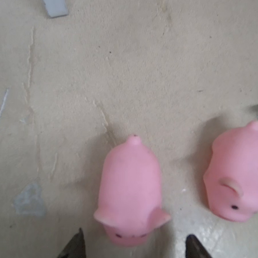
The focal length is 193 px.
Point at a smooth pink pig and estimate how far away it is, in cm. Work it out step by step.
Position in the image: (128, 187)
Edges: (104, 161), (156, 228)
Size in the image = √((156 - 104)² + (228 - 161)²) = 85 px
Actual size ≈ 3.7 cm
Depth = focal length · actual size / size in the image = 193 · 3.7 / 85 = 8.4 cm
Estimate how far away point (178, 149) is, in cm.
11.6
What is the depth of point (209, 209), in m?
0.11
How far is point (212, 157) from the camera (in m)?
0.11
